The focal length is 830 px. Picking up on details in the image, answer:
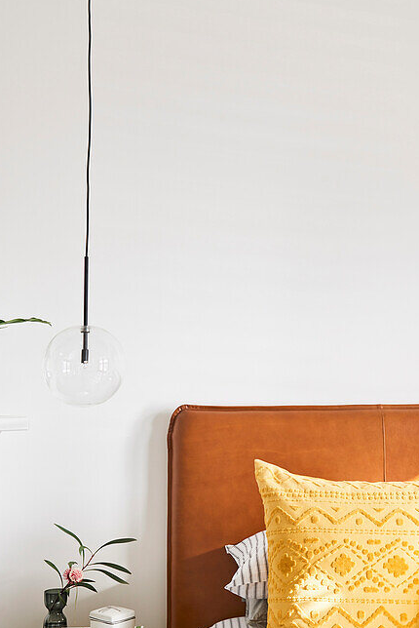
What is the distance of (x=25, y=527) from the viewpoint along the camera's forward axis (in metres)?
2.70

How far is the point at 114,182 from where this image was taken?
2.78m

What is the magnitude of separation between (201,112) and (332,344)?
34.6 inches

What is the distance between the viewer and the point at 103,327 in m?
2.75

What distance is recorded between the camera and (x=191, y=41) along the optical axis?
2.83 m

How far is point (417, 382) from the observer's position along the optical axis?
106 inches

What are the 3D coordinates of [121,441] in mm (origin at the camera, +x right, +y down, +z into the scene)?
(-290, 419, 2710)

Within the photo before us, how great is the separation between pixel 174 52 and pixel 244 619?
1.83 metres

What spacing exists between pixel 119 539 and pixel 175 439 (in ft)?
1.21

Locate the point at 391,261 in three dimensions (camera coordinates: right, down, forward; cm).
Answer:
(60, -17, 275)

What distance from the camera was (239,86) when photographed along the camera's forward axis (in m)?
2.81

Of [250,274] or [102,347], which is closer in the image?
[102,347]

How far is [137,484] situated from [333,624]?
92 cm

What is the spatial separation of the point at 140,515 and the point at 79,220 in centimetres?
99

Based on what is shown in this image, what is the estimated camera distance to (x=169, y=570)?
2596mm

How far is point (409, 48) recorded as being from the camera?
9.24 feet

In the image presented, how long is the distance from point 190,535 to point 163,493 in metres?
0.18

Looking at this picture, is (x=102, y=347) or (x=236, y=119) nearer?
(x=102, y=347)

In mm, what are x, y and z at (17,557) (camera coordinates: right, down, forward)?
(-635, 801, 2695)

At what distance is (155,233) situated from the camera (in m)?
2.77
